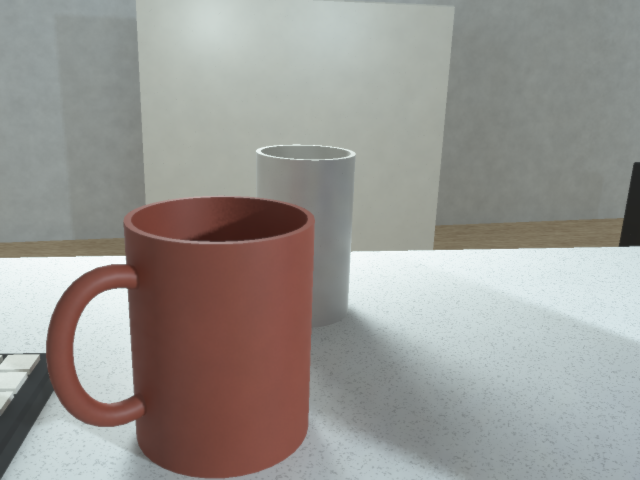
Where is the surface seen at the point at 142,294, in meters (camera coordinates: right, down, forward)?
(-0.072, 0.022, 0.252)

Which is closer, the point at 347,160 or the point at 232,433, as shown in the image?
the point at 232,433

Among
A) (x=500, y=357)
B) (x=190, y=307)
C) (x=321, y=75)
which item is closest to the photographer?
(x=190, y=307)

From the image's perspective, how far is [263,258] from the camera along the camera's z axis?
0.24m

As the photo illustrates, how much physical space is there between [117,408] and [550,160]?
3284 millimetres

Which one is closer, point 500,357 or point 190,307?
point 190,307

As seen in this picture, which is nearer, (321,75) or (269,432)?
(269,432)

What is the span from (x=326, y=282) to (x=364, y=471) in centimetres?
15.5

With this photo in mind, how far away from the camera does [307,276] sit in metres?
0.27

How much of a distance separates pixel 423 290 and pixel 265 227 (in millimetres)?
211

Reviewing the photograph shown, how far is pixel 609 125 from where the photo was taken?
327.2cm

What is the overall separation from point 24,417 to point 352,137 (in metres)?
1.52

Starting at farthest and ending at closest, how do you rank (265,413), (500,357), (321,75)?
(321,75) → (500,357) → (265,413)

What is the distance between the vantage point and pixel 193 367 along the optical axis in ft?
0.82

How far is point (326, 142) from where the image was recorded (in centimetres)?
173.0

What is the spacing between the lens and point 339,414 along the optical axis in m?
0.32

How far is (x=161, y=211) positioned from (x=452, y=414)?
0.586 ft

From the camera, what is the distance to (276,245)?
245 millimetres

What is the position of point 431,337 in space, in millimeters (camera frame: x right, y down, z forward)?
(73, 64, 406)

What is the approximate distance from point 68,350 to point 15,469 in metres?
0.07

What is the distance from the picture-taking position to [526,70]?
306.1 cm

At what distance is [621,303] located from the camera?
0.47 meters

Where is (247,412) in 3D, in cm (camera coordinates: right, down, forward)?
(-3.0, 7.2, 26.0)
